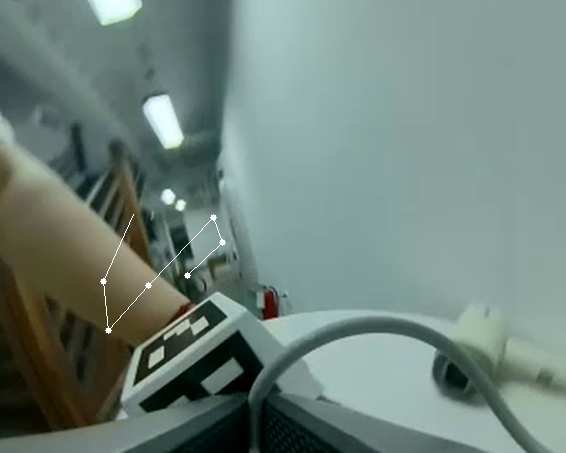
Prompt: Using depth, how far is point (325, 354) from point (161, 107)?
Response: They're about 237.9 centimetres apart.

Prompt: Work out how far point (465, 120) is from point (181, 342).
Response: Roughly 43.6 centimetres in a straight line.

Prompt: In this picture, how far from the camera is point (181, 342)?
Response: 9.8 centimetres, roughly.

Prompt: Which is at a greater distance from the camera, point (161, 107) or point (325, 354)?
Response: The farther one is point (161, 107).

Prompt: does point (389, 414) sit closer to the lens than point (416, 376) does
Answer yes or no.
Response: Yes

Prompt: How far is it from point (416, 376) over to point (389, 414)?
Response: Around 7.5 centimetres, point to point.

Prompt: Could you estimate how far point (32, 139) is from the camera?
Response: Roughly 244.3 centimetres.

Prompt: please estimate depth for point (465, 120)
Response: 32.6 centimetres from the camera.

